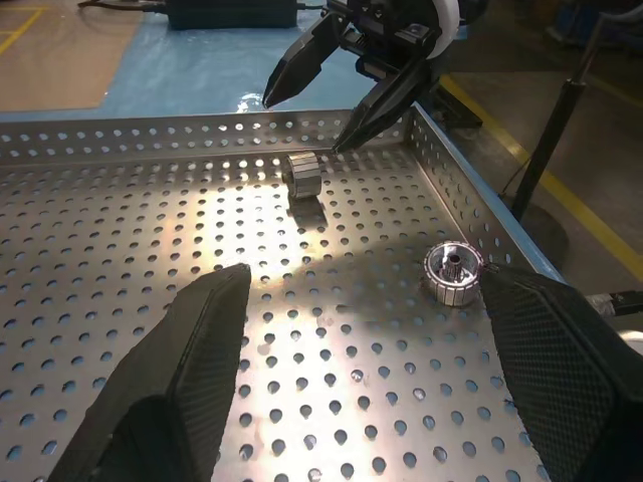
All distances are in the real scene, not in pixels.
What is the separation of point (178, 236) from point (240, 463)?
0.169 metres

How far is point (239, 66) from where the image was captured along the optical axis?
54.7cm

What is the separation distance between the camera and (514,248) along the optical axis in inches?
9.77

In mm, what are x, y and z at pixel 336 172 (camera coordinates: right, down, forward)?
(14, -66, 355)

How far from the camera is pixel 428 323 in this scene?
0.790ft

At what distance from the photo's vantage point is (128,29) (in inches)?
26.00

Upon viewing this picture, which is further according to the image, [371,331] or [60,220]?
[60,220]

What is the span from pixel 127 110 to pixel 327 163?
0.251 meters

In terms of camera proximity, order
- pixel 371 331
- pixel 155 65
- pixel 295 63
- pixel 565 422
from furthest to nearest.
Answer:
1. pixel 155 65
2. pixel 295 63
3. pixel 371 331
4. pixel 565 422

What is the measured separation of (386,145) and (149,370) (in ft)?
1.182

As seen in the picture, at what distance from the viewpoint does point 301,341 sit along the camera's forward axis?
0.231 meters

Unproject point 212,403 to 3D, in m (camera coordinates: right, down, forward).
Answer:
(-0.020, 0.029, 0.073)

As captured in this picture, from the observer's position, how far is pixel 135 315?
9.52 inches

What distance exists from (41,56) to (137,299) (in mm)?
520

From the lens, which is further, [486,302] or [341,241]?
[341,241]

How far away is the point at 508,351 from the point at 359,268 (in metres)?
0.183

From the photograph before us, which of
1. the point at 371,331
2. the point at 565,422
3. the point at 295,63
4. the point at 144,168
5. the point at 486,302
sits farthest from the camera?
the point at 144,168

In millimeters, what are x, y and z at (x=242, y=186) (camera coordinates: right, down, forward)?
(-66, -51, 339)

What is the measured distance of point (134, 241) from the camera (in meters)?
0.289

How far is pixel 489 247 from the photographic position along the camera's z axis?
0.273 metres

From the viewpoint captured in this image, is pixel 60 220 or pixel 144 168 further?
pixel 144 168

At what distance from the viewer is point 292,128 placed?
389 mm

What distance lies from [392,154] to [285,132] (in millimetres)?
106
